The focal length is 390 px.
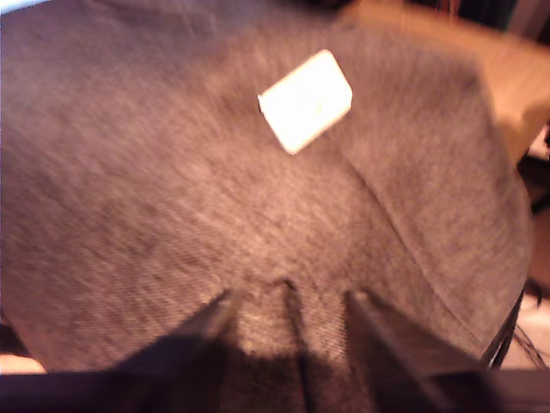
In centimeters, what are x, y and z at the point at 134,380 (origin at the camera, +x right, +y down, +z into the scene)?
(-2.5, 2.8, 6.6)

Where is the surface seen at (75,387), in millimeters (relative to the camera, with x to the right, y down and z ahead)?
(-30, 25, 56)

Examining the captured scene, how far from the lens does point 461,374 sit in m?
0.066

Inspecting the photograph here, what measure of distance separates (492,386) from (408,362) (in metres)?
0.029

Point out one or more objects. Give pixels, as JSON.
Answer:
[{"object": "grey Google backpack", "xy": [173, 190]}]

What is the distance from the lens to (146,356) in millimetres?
87

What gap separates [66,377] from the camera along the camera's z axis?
5.9cm

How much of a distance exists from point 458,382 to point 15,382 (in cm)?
7.0

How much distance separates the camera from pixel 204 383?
0.097 m

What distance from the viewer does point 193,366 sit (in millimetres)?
90

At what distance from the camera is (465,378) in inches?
2.52

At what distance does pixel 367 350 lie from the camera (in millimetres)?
112

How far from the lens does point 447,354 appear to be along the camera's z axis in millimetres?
85
